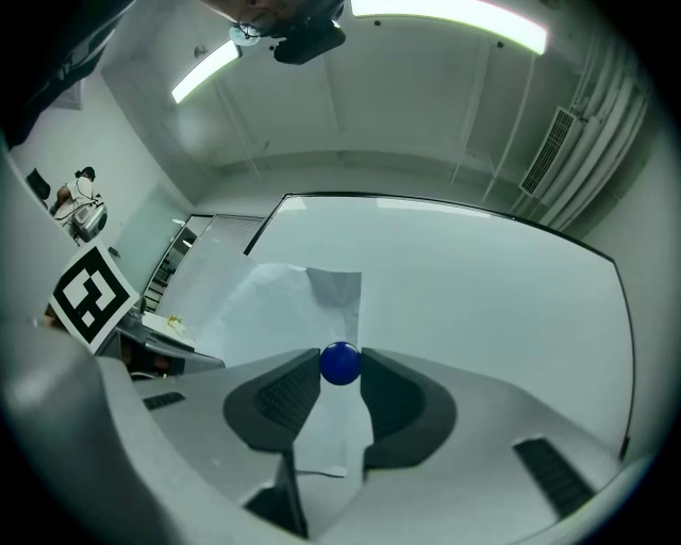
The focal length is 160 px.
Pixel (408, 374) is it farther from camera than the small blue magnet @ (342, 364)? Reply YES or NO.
NO.

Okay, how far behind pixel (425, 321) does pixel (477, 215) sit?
7 centimetres.

